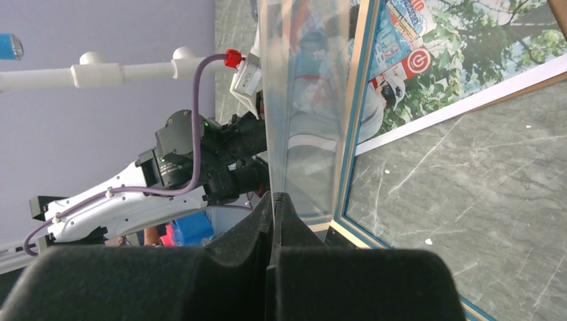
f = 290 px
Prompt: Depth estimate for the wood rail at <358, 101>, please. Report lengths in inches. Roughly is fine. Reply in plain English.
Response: 17 in from the camera.

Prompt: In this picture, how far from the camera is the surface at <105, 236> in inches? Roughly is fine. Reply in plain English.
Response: About 20 in from the camera.

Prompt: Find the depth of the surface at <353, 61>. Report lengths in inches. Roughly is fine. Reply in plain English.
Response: Roughly 16 in from the viewpoint.

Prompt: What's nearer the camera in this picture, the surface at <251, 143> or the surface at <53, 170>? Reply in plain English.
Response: The surface at <251, 143> is closest.

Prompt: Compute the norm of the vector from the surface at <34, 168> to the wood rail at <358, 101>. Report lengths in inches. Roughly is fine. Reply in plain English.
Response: approx 30 in

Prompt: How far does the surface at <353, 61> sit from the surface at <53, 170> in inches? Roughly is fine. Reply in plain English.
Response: 30 in

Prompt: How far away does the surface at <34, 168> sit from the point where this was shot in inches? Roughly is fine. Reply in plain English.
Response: 27 in or so.

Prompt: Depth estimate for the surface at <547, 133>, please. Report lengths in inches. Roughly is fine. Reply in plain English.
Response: Its depth is about 10 in.

